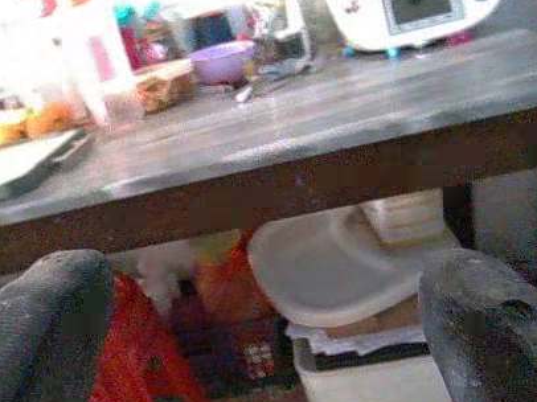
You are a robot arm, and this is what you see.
[request] Test: the bowl at (218, 64) width greater than 20 centimetres? (Y/N)
[reply] N
[request] distance camera the bowl at (218, 64)
[reply] 97.7 centimetres
[request] Need depth of the red stool from the camera.
[reply] 86.9 centimetres
